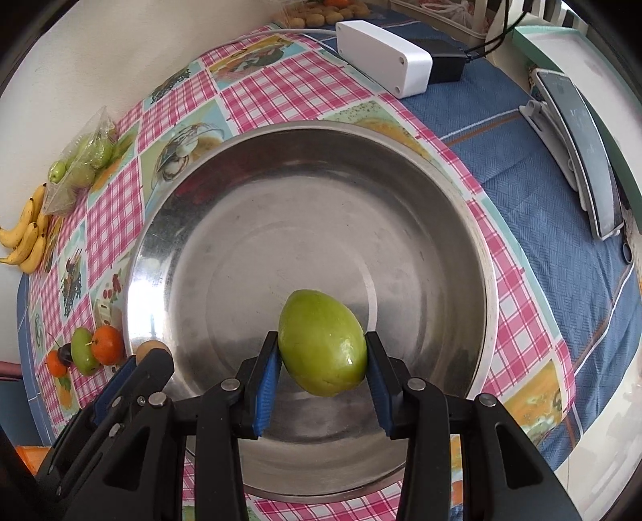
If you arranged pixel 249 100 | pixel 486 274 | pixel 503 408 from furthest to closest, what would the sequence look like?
pixel 249 100 > pixel 486 274 > pixel 503 408

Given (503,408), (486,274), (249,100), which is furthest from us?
(249,100)

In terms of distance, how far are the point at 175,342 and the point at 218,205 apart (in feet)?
0.351

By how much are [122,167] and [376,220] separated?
0.314 m

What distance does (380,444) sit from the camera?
11.2 centimetres

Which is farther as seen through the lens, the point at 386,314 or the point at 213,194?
the point at 213,194

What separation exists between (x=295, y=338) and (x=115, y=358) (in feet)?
0.601

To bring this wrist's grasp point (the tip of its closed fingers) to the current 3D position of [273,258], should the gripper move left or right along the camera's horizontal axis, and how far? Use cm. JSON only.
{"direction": "left", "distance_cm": 3.1}

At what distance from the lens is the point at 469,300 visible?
109mm

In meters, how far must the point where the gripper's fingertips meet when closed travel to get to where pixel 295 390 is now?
0.039

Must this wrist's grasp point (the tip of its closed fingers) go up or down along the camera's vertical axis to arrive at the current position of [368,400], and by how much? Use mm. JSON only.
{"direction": "down", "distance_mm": 37}

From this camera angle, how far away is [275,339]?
11.2 cm

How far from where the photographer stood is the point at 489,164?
14.2 cm

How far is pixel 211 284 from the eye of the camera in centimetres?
16.2

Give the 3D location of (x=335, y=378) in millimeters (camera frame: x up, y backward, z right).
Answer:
(-43, -96, 7)

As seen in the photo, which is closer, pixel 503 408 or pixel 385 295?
pixel 503 408

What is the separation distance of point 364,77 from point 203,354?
27.8 centimetres

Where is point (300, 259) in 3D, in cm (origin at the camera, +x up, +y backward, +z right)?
(1.0, -15.4, -1.2)

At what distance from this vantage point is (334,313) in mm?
106

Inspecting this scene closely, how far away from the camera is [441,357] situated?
0.391 ft

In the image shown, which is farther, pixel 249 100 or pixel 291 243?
pixel 249 100

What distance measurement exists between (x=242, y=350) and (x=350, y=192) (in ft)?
0.406

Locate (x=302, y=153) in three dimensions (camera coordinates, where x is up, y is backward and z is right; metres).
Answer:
(0.082, -0.149, -0.011)

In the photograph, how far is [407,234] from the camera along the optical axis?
0.140 metres

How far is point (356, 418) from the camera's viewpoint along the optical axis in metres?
0.128

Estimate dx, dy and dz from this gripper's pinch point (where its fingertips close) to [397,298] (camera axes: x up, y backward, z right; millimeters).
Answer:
(23, -8, 44)

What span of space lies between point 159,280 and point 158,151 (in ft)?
0.534
